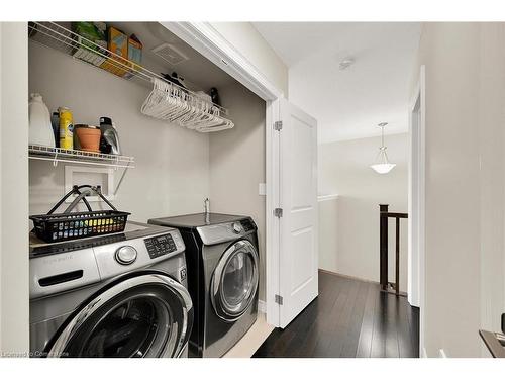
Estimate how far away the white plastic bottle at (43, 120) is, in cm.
100.7
